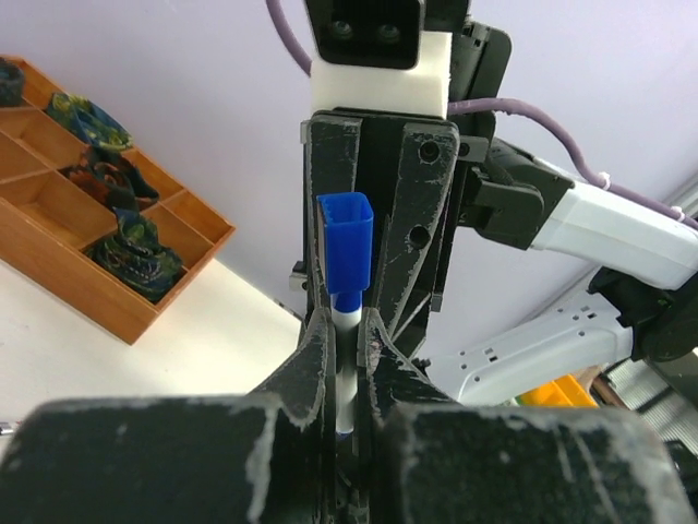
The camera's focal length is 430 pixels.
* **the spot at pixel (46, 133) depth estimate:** 19 in
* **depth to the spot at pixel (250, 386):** 19 in
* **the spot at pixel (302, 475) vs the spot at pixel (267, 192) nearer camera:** the spot at pixel (302, 475)
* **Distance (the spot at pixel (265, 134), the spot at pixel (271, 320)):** 11 in
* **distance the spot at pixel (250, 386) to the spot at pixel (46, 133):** 15 in
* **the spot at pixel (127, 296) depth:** 15 in
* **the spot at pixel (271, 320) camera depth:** 24 in
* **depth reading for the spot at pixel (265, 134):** 24 in
